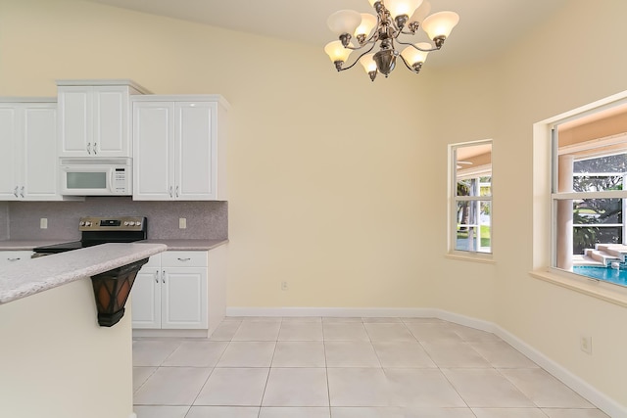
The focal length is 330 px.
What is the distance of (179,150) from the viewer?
3.43m

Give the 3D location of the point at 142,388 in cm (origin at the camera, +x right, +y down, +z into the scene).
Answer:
(-125, 131, 239)

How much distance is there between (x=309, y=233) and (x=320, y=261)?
0.37 m

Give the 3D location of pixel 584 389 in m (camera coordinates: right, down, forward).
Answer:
(1.91, 1.27, 2.30)

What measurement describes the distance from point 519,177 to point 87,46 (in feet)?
16.0

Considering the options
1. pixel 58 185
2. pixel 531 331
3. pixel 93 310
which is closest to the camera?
pixel 93 310

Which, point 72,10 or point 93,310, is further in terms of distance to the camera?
point 72,10

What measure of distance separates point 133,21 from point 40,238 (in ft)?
8.99

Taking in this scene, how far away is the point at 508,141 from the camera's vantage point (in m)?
3.24

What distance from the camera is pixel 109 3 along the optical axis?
372cm

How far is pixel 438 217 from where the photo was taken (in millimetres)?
3889

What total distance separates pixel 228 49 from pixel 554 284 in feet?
13.3

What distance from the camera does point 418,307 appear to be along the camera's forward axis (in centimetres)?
393

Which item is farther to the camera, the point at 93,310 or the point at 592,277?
the point at 592,277

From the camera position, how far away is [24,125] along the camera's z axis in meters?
3.40

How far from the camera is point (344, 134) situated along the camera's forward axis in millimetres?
3895

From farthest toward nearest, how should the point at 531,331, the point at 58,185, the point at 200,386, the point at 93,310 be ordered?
1. the point at 58,185
2. the point at 531,331
3. the point at 200,386
4. the point at 93,310

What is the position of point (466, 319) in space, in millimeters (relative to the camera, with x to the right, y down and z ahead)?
(1714, 1237, 3648)

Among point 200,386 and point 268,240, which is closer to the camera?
point 200,386

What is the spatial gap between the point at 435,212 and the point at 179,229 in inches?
119

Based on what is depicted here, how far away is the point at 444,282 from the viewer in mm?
3838

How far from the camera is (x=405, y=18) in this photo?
5.22 feet

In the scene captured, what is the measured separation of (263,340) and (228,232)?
132cm
